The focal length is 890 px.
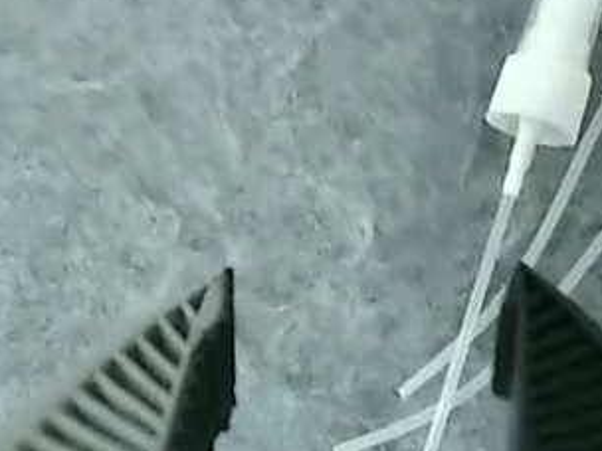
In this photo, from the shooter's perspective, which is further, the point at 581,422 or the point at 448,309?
the point at 448,309

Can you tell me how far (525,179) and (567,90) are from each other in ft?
0.08

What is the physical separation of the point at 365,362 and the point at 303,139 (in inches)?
2.35

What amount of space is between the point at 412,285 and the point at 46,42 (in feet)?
0.40

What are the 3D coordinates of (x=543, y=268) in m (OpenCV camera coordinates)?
(0.060, 0.011, 0.220)

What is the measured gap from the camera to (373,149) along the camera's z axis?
0.23 metres

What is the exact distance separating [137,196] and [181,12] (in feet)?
0.17

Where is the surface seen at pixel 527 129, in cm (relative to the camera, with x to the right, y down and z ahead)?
(5.6, -2.4, 21.6)

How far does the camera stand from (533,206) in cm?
22.1

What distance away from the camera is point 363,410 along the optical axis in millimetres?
228

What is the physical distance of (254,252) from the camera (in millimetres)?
234

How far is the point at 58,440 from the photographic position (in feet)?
0.33

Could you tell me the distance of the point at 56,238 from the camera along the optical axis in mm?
244

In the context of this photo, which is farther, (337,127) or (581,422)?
(337,127)

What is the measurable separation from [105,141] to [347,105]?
2.62 inches

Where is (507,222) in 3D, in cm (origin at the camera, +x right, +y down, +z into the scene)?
(5.2, -0.1, 22.2)

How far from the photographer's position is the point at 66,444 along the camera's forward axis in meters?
0.10

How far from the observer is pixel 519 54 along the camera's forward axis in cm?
21.8

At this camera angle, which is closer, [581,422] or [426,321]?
[581,422]

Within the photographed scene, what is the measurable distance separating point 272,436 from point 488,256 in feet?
0.24

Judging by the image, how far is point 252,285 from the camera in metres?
0.23
